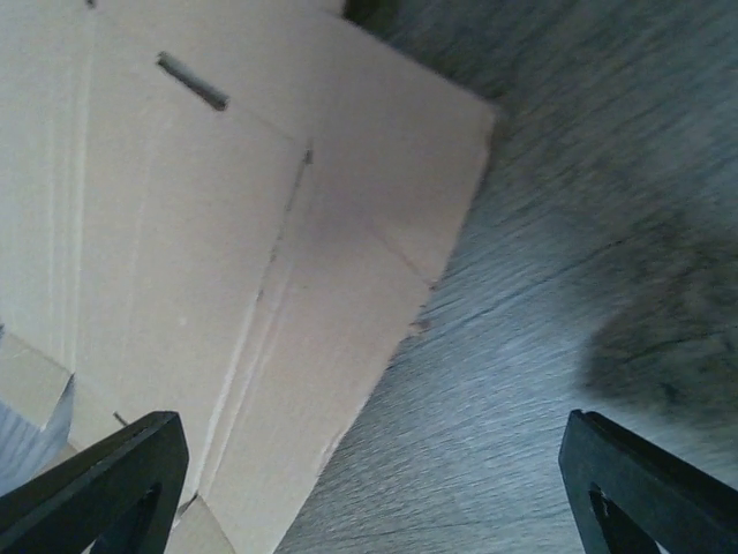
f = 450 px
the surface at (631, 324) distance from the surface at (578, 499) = 4 centimetres
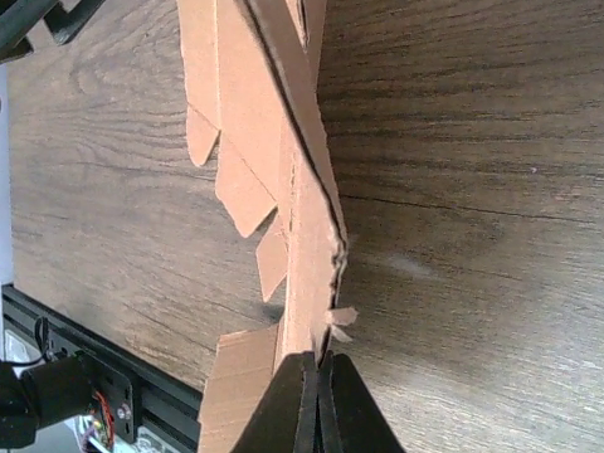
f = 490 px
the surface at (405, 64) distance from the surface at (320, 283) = 19 centimetres
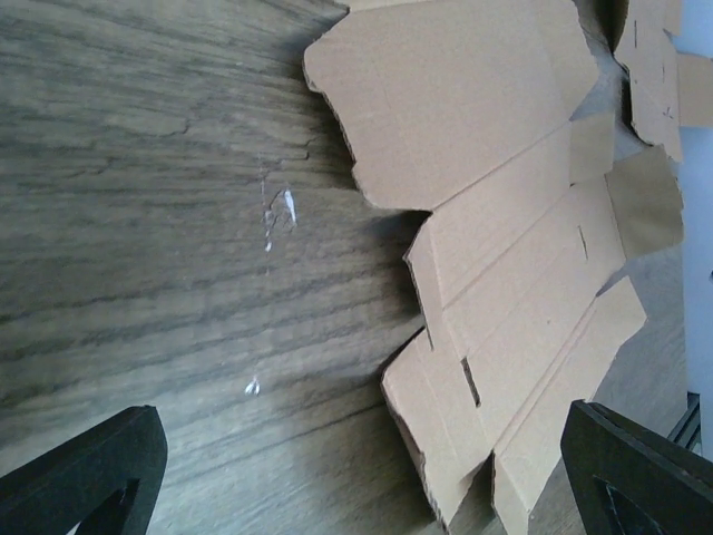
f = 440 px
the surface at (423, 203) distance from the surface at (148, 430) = 15 centimetres
